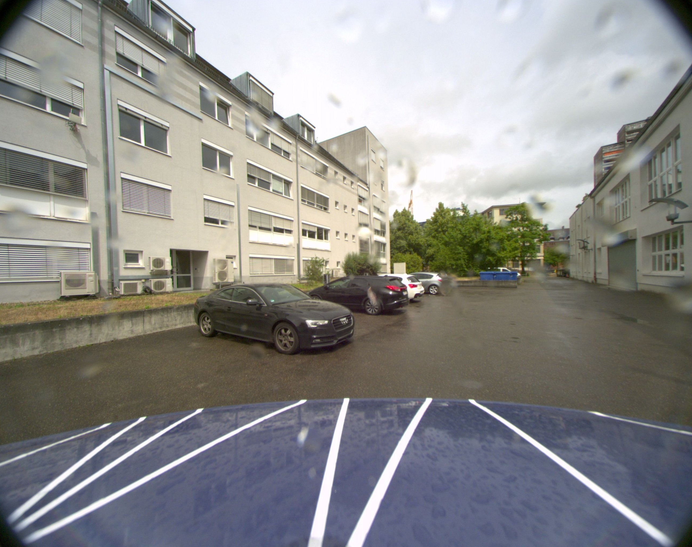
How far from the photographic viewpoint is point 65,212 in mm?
9104

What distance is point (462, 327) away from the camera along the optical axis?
7205 millimetres

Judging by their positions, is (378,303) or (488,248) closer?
(378,303)

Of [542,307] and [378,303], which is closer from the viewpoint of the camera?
[378,303]

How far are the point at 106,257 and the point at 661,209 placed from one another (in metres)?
25.1

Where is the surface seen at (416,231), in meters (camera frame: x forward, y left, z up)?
(45.46, -13.23, 7.75)

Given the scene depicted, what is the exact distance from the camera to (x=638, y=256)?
564 inches

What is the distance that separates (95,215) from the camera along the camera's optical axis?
965cm

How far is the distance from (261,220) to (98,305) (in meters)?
9.74

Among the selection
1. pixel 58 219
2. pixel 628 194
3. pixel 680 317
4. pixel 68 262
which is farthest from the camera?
pixel 628 194

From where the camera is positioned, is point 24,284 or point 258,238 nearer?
point 24,284

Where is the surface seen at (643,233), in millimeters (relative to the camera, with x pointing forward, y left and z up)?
(13624, -16716, 2249)

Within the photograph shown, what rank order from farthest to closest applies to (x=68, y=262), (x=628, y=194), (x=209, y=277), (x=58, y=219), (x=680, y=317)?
(x=628, y=194), (x=209, y=277), (x=68, y=262), (x=58, y=219), (x=680, y=317)

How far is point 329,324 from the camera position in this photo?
4974 mm

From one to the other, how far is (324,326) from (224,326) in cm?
266

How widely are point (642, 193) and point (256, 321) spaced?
70.5 ft

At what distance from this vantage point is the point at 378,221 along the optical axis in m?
33.9

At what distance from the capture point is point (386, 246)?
120 ft

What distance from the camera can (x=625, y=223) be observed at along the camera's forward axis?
1621 cm

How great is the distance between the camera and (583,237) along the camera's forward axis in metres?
27.7

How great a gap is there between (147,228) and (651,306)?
2107cm

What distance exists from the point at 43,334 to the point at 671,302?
2035 centimetres

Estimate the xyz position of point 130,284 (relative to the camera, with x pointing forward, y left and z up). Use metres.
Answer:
(10.49, 9.20, -0.48)
